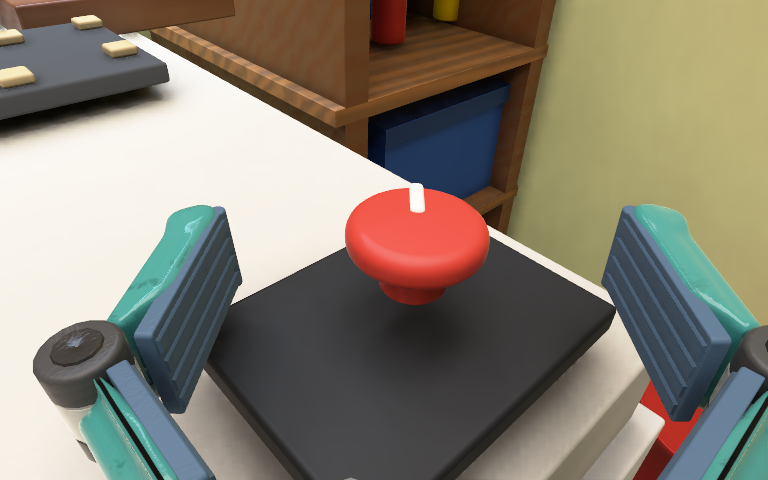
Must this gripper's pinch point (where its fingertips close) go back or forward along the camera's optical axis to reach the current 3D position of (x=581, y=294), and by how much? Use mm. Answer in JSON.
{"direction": "forward", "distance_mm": 22}

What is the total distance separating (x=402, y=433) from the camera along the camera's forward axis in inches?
4.67

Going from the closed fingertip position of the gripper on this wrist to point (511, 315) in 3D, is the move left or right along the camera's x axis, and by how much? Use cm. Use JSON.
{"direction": "right", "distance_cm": 2.7}

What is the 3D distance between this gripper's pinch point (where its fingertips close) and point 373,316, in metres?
0.027

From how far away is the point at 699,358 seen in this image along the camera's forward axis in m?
0.095

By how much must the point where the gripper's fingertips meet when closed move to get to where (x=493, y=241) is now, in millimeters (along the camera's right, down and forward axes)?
(28, 0, 43)

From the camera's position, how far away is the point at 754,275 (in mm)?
1027

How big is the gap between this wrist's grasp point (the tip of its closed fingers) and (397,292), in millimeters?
14

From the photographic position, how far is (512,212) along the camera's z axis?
1.418 metres

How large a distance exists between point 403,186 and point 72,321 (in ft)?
0.469

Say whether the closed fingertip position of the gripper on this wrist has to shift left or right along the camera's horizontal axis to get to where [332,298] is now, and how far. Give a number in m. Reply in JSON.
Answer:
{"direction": "left", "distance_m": 0.024}

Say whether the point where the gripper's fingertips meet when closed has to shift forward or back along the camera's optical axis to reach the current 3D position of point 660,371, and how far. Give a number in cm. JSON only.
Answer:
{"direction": "back", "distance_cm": 2.7}

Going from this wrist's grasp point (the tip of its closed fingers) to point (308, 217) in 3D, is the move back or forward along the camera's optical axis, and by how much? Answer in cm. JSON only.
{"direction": "forward", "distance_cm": 8.6}

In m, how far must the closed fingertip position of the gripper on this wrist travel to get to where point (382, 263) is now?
0.021

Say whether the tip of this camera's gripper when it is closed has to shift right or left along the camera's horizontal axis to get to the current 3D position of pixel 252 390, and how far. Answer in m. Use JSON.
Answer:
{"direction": "left", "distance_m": 0.041}

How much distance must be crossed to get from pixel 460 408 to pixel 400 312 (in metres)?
0.034

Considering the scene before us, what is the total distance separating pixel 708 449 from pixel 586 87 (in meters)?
1.180

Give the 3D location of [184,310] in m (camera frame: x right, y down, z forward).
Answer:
(-0.041, 0.014, 0.107)

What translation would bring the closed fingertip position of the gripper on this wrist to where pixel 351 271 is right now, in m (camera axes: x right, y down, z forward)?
(-0.019, 0.009, 0.027)

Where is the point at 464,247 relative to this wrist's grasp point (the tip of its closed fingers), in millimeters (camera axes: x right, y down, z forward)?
(9, 1, -15)
